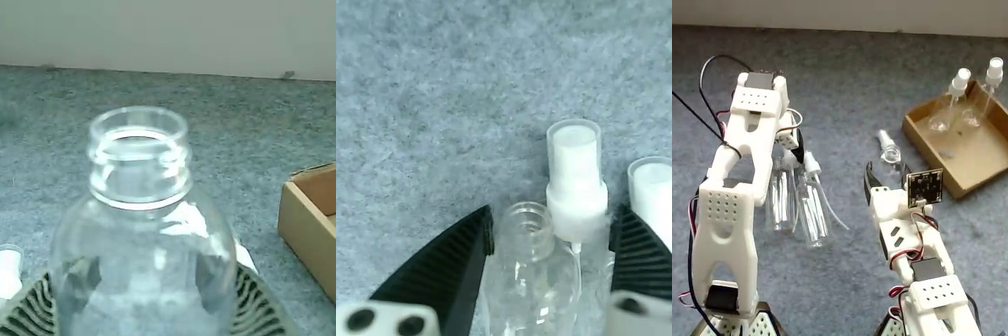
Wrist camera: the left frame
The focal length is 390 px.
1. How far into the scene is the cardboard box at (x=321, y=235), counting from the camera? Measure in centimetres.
The camera is 20.4 cm from the cardboard box at (x=321, y=235).
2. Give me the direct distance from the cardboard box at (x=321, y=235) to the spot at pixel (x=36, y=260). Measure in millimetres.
Best guess: 165 mm.
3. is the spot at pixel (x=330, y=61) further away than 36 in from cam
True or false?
false
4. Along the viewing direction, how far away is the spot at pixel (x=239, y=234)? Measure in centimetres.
25.1 cm from the camera.
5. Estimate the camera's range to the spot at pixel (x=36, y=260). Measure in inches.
About 9.5 in from the camera.
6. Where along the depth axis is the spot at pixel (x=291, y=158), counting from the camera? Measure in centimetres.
About 31.1 cm from the camera.
